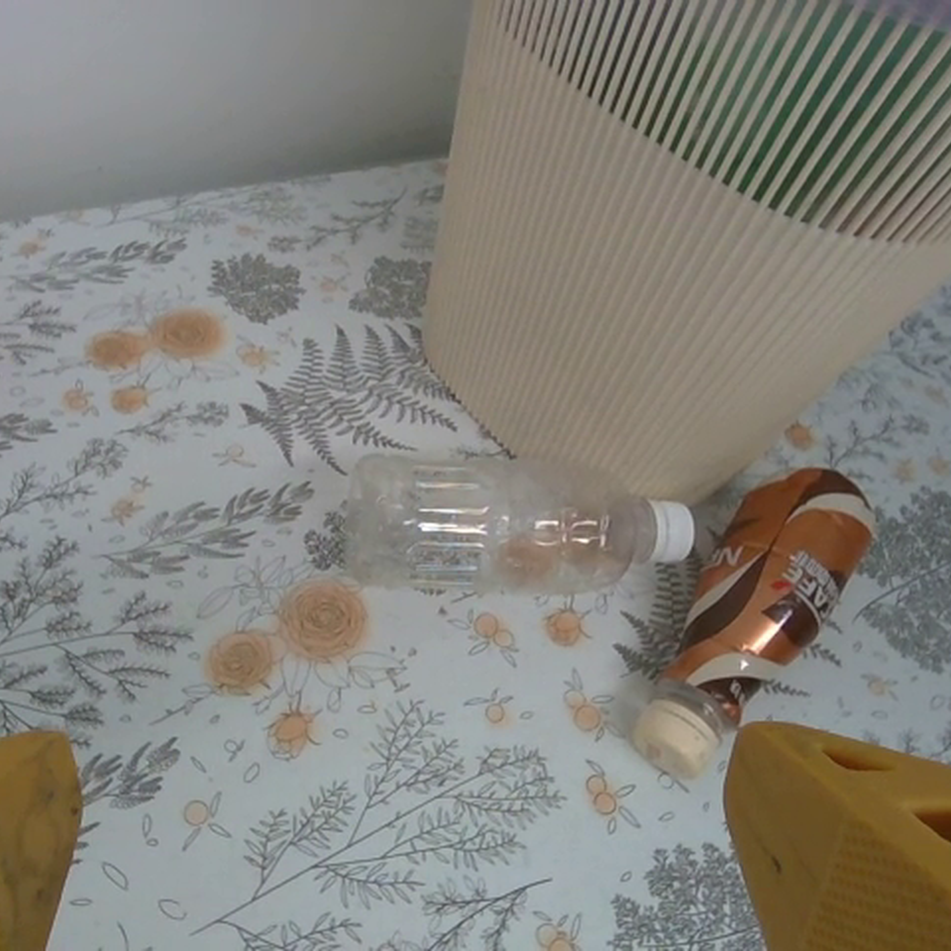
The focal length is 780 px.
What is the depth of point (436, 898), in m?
0.300
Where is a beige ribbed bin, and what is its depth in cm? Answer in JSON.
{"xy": [704, 197], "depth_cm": 26.8}
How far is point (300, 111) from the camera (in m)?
0.573
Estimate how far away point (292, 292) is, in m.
0.487
